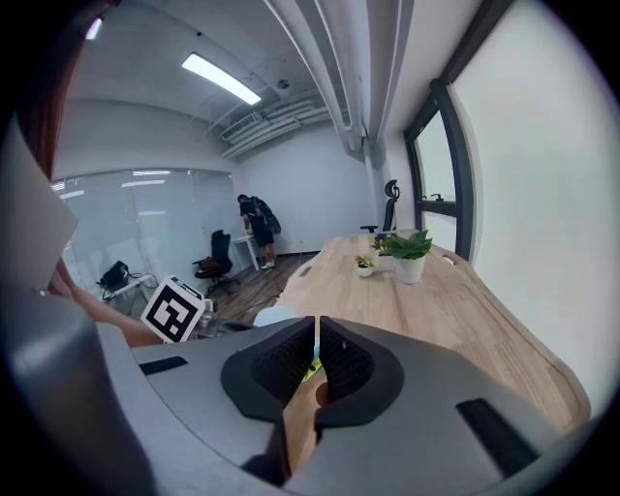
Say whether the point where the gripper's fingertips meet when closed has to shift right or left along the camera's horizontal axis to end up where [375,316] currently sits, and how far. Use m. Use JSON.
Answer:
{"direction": "right", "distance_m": 0.158}

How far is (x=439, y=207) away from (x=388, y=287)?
1149 millimetres

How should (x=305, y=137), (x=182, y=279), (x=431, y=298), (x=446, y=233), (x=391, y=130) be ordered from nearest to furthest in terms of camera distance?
1. (x=431, y=298)
2. (x=446, y=233)
3. (x=391, y=130)
4. (x=182, y=279)
5. (x=305, y=137)

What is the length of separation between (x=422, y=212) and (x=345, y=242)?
1166mm

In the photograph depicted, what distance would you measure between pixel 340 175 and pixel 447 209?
2107 mm

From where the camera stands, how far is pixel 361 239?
3.627 feet

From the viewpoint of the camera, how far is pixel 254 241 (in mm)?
3304

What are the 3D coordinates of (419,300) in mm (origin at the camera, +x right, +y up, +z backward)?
(289, -151, -349)

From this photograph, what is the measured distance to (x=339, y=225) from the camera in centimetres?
293.0

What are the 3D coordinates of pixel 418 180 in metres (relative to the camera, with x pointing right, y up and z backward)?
(1.145, 0.758, -1.390)

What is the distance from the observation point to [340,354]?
7.6 centimetres

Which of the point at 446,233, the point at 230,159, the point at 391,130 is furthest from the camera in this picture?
the point at 230,159

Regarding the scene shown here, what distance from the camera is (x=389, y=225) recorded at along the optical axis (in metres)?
1.41

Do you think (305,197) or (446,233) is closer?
(446,233)

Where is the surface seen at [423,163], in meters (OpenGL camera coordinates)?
(1.142, 0.902, -1.237)

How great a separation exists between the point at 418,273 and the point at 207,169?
380.0 centimetres

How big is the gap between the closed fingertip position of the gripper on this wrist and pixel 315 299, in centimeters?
39.2

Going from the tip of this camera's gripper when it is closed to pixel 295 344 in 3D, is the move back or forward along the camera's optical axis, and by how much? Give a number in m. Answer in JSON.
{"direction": "back", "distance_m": 0.028}

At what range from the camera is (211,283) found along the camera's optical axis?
8.083ft

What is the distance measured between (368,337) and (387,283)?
18.24 inches

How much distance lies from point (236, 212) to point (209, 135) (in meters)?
1.98

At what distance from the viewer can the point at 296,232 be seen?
327.7 cm

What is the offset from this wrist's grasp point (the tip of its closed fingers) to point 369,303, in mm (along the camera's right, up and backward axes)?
(160, -113, -293)

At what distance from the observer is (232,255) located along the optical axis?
2987mm

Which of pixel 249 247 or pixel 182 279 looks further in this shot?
pixel 249 247

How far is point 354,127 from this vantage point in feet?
5.13

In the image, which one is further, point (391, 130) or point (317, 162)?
point (317, 162)
